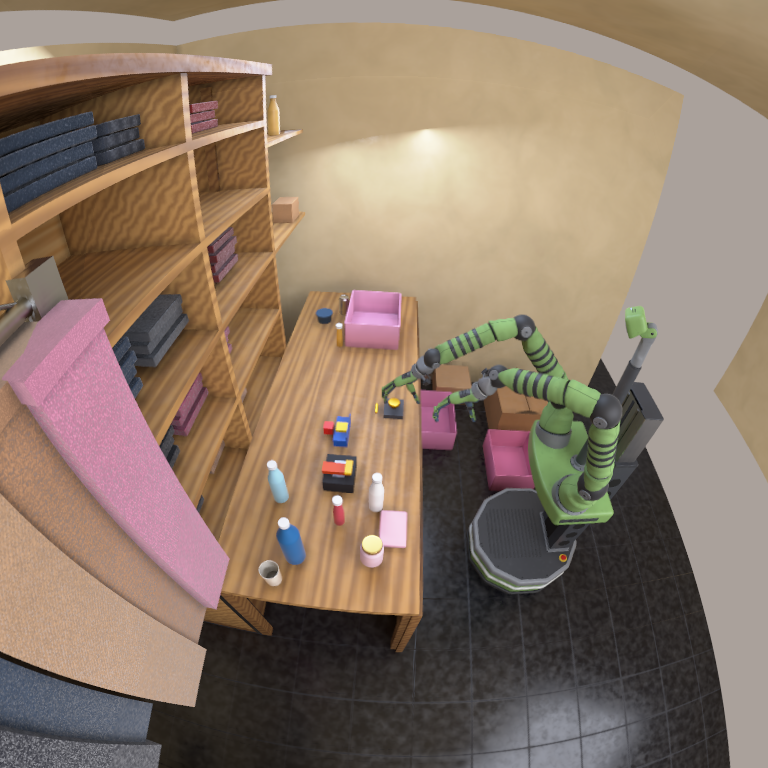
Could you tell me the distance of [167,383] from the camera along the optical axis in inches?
40.86

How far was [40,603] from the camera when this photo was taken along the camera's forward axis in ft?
1.127

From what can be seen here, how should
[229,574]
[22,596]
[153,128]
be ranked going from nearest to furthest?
[22,596] < [153,128] < [229,574]

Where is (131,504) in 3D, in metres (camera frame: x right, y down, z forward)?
(-0.453, 0.216, 0.581)

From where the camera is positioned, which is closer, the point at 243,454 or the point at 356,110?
the point at 243,454

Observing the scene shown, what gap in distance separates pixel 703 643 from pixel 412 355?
2.714m

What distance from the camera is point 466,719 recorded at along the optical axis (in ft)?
4.654

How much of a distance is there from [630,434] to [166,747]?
103.24 inches

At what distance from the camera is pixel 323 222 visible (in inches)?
96.37

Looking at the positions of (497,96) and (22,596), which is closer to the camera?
(22,596)

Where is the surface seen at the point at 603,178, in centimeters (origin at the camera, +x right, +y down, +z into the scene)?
(145.3, -136.0, 206.7)

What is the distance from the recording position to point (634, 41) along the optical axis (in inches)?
55.06

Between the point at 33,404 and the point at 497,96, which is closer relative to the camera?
the point at 33,404

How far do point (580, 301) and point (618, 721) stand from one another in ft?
9.382

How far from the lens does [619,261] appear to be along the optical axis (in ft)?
8.041

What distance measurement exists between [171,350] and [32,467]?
832mm

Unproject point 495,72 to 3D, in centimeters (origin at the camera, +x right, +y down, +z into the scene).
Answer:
(65.0, -181.5, 171.6)

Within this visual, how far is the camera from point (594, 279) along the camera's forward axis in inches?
101.40

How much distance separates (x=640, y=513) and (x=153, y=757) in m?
3.021

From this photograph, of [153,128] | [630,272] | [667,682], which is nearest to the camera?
[153,128]

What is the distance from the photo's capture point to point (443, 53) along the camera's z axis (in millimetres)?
1669

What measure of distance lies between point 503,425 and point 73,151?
2.729 m

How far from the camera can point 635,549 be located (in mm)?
2115
